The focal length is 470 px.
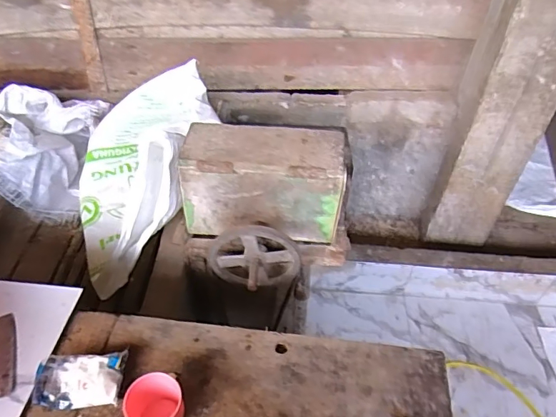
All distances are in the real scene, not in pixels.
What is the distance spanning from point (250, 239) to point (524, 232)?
1620 mm

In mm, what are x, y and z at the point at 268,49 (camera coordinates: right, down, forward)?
(-35, -569, 1683)

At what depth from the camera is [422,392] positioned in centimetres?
68.6

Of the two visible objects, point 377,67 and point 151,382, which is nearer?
point 151,382

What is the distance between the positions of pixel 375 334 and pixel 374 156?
2.278 feet

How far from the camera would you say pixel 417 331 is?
1.741 meters

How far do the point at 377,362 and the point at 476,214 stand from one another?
1.346 metres

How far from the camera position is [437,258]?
1.720 m

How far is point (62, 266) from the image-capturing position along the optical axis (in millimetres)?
1366

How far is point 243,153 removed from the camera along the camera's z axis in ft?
3.256

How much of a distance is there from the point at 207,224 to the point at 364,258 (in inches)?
30.33

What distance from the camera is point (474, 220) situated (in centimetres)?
191.2

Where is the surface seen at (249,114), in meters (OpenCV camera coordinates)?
(-0.107, -0.354, 1.762)

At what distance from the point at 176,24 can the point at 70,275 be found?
3.034 ft

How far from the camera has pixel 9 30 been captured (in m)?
1.608

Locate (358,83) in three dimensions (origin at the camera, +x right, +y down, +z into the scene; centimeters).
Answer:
(29.7, -46.2, 175.3)

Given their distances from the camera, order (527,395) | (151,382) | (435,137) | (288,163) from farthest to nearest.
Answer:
(435,137), (527,395), (288,163), (151,382)

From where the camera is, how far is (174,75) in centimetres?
153.1

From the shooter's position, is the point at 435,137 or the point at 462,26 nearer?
the point at 462,26

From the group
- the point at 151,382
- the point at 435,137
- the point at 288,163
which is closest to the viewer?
the point at 151,382

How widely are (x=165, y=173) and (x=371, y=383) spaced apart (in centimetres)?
67.9

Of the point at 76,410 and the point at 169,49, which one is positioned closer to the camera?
the point at 76,410

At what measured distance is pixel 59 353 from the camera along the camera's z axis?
0.725m
